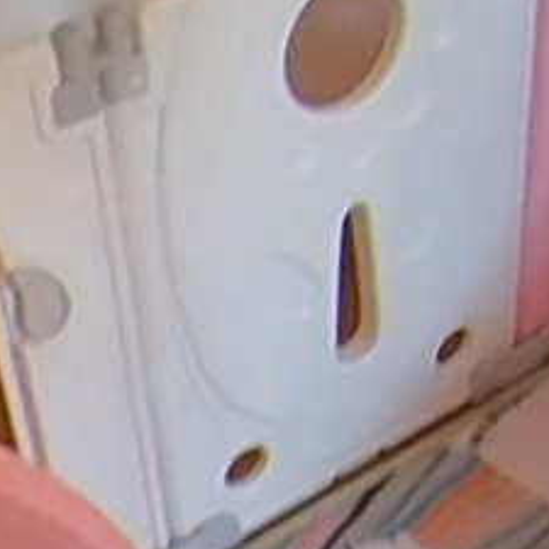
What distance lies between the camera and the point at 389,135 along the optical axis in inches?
44.92

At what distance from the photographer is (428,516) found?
50.22 inches

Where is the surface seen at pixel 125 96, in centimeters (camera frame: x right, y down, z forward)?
(-9.9, -11.8, 93.8)

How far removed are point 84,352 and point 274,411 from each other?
0.239 meters

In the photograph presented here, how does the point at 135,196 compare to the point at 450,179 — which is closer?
the point at 135,196

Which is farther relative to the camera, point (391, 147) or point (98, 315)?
point (391, 147)

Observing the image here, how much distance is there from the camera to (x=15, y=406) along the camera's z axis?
1017mm

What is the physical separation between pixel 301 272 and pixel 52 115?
1.019 ft

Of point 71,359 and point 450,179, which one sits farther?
point 450,179

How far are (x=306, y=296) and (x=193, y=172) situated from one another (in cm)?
19.5

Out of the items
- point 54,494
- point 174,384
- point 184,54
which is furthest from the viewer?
point 174,384

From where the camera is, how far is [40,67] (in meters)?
0.892

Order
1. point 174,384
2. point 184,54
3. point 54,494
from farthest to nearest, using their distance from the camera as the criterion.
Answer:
1. point 174,384
2. point 184,54
3. point 54,494

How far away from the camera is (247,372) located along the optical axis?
1.178 metres

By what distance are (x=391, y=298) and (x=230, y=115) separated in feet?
0.980

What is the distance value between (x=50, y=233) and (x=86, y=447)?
0.696 ft

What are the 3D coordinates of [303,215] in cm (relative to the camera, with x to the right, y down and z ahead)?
(2.3, -4.7, 113.1)

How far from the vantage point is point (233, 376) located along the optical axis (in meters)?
1.171

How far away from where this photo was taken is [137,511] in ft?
3.824

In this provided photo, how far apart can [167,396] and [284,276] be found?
0.445 ft

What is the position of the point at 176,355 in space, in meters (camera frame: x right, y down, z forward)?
(-0.078, 0.064, 1.121)

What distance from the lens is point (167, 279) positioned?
3.510 ft

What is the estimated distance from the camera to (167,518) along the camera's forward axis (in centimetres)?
118.4
